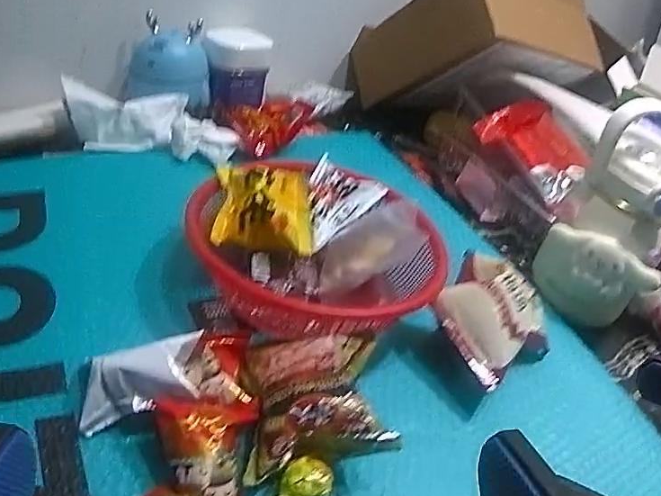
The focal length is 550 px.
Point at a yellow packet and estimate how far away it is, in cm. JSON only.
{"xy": [266, 202], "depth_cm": 36.5}
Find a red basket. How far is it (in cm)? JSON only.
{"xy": [272, 311], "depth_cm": 31.5}
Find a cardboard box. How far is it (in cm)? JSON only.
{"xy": [506, 11], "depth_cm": 48.0}
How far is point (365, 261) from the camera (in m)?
0.392
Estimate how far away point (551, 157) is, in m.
0.502
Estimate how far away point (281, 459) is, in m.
0.262
